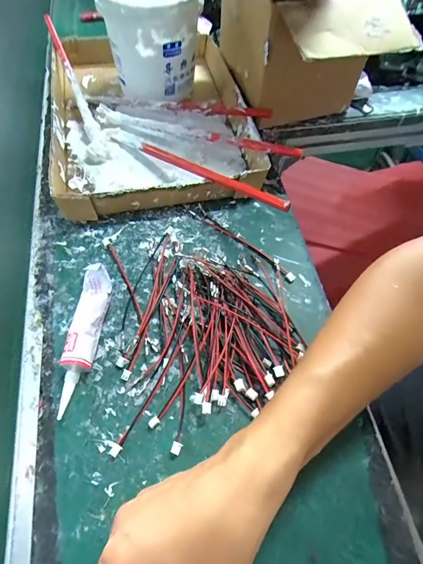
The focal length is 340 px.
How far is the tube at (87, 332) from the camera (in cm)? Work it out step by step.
Endpoints: (103, 265), (59, 420)
Real size: about 14.0 cm
Apparent size = sqrt((103 - 59)^2 + (420 - 265)^2) = 161 px
Distance from the camera = focal length * real size / apparent size = 340 * 14.0 / 161 = 29.6 cm
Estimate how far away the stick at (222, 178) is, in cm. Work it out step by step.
Endpoints: (141, 145), (289, 208)
Real size: about 17.3 cm
Apparent size = sqrt((289 - 141)^2 + (208 - 145)^2) = 161 px
Distance from the camera = focal length * real size / apparent size = 340 * 17.3 / 161 = 36.5 cm
